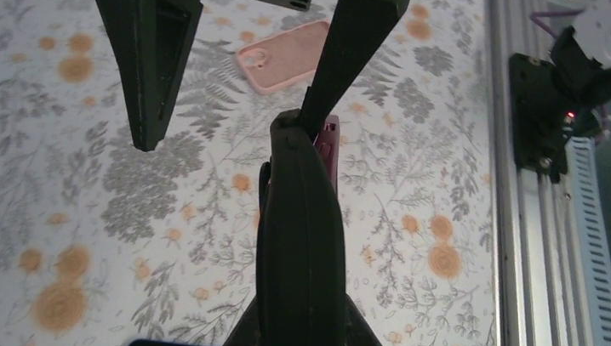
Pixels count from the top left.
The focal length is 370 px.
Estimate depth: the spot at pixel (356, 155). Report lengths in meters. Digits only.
0.462
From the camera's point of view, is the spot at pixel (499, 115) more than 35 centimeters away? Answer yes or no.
yes
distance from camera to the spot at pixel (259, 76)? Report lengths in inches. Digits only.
18.9
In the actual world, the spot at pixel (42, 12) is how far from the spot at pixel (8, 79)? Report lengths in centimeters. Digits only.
11.0
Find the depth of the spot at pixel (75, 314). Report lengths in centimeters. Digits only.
33.2
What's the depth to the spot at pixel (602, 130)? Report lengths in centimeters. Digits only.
54.2
